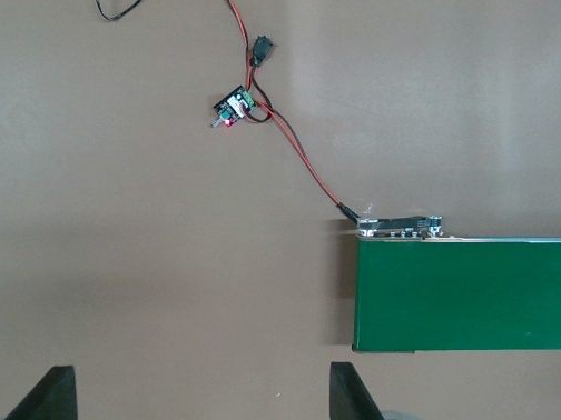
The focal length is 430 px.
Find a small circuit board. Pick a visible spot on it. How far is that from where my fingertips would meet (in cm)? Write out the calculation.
Where the fingertips would meet: pixel (205, 374), depth ≈ 16.4 cm
Small circuit board: pixel (237, 103), depth ≈ 58.6 cm
Forward = object depth − fingertip depth = 58.6 − 16.4 = 42.2 cm
Right of the fingertips ≈ 1.7 cm
Down from the fingertips ≈ -20.9 cm
Straight-line distance = √(forward² + right² + down²) = √(42.2² + 1.7² + (-20.9)²) = 47.1 cm
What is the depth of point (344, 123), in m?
0.602
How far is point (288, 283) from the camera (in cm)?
63.2
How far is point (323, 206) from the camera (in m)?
0.617
